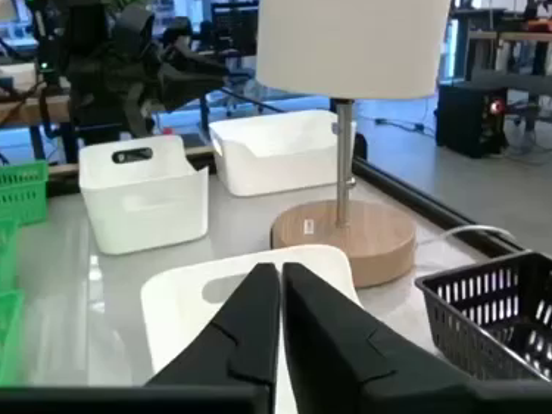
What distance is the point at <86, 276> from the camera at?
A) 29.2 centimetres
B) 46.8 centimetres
B

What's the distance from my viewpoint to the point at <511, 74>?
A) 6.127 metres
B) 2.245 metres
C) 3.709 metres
C

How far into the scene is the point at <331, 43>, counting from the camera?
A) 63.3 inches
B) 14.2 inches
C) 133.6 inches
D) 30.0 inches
B

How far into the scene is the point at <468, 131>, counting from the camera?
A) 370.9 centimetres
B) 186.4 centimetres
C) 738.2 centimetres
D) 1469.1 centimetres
A

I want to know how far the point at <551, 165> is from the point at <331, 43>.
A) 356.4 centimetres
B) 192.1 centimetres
A

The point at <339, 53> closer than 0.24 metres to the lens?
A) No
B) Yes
A

